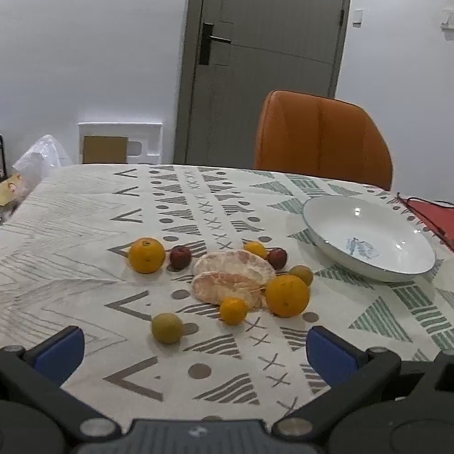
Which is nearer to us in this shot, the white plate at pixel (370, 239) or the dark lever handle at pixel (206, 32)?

The white plate

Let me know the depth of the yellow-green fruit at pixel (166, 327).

272 millimetres

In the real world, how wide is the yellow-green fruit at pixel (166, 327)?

26 millimetres

